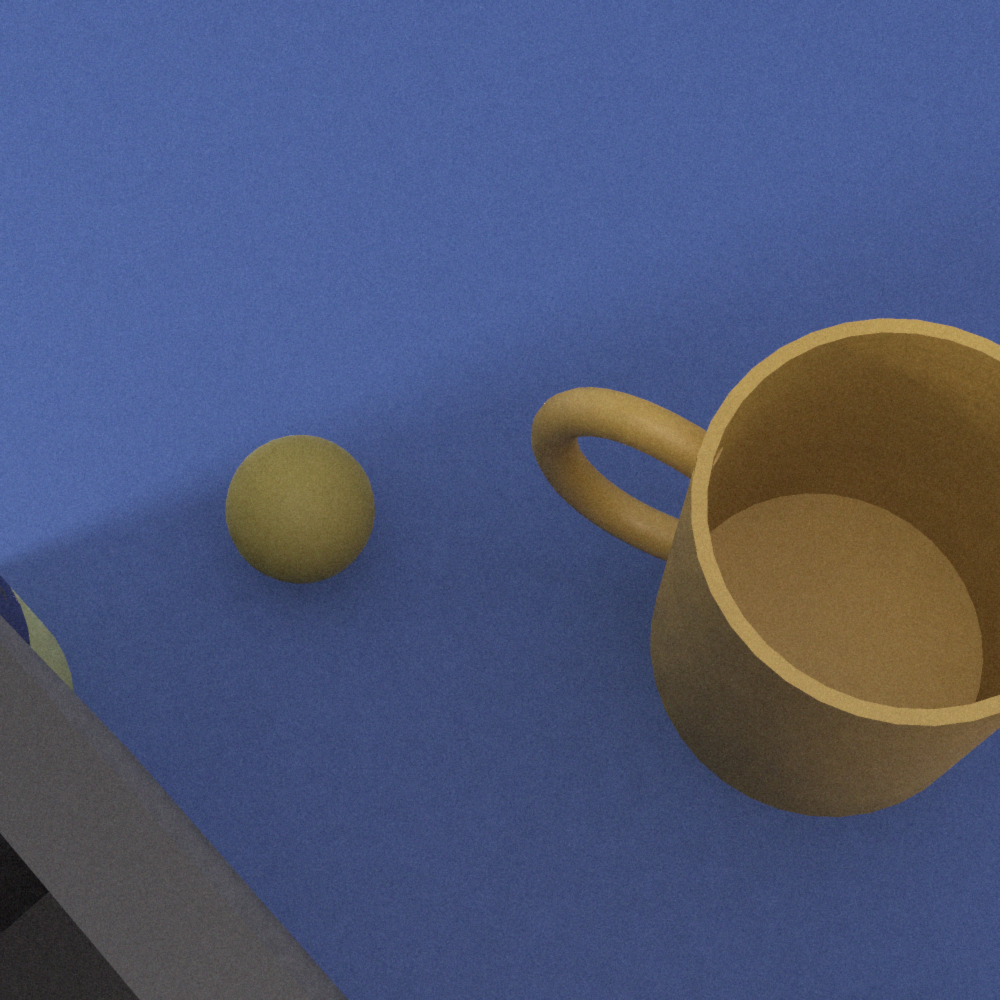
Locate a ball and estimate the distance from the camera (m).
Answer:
(300,509), 0.383 m

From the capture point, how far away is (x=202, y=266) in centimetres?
44.1

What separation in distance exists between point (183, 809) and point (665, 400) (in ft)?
0.497

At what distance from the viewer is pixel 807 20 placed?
46.7cm

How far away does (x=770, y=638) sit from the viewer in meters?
0.403

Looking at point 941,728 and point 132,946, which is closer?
point 132,946

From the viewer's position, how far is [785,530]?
16.24 inches

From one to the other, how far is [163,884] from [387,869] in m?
0.223

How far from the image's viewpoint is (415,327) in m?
0.436

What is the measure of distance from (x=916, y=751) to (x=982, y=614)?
0.083 meters

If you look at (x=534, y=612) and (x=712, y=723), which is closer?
(x=712, y=723)

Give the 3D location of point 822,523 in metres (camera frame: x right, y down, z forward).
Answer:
(0.077, 0.006, 0.413)

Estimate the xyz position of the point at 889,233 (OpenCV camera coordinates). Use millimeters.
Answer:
(100, -68, 445)

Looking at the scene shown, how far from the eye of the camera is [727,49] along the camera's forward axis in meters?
0.464

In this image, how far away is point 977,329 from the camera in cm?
43.5

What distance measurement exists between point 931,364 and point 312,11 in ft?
0.698

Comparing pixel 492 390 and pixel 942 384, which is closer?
pixel 942 384

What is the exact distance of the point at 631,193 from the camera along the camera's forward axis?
449 millimetres
